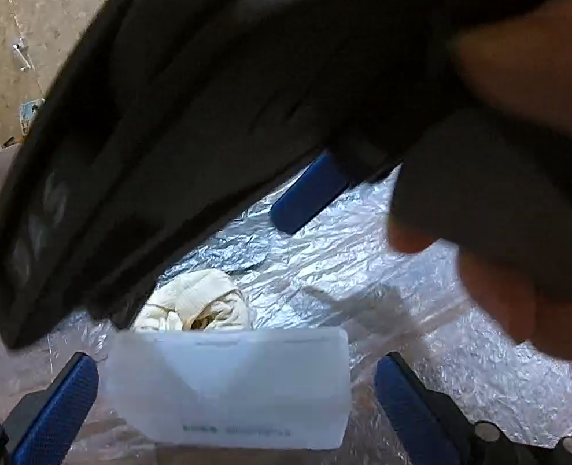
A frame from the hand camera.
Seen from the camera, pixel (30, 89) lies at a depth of 108.7 centimeters.
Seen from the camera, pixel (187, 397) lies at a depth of 9.5 centimeters.
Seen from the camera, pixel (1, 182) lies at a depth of 100.4 centimeters.
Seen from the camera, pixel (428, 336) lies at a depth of 15.4 centimeters.
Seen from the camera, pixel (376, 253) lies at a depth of 19.9 centimeters.
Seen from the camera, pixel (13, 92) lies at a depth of 108.3 centimeters.
